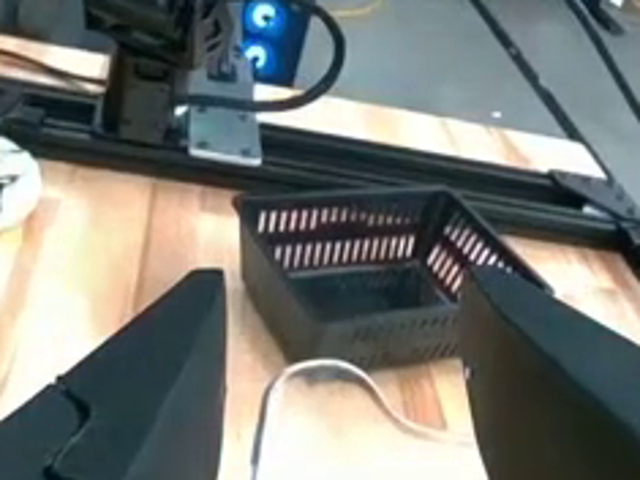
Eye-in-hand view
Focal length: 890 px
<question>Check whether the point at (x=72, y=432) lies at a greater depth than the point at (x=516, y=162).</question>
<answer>No.</answer>
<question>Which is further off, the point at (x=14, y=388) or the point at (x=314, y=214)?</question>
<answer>The point at (x=314, y=214).</answer>
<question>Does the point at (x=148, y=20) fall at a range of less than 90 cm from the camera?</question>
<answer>Yes.</answer>
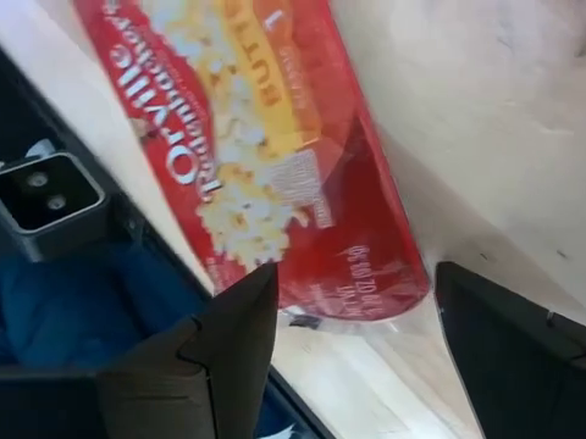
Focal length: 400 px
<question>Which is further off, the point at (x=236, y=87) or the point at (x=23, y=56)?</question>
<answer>The point at (x=23, y=56).</answer>
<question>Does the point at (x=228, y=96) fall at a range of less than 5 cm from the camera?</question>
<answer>No.</answer>
